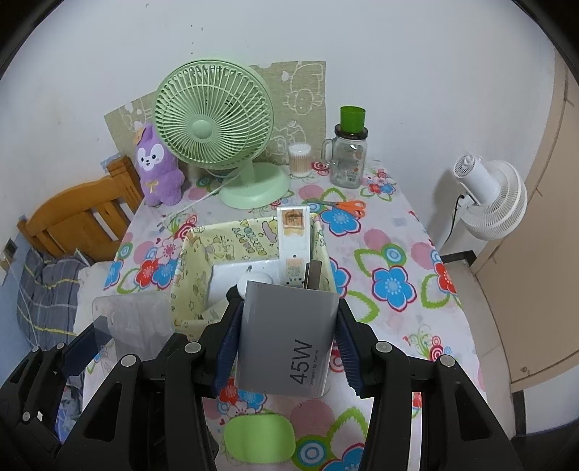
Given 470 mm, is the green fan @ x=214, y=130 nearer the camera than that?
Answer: yes
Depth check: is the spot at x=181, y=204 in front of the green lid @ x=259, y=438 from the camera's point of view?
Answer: no
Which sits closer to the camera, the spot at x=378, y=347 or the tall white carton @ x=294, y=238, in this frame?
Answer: spot at x=378, y=347
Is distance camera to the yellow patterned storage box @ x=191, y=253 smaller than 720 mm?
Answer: yes
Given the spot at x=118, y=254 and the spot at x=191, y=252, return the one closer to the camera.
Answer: spot at x=191, y=252
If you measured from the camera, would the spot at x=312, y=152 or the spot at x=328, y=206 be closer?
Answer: spot at x=328, y=206
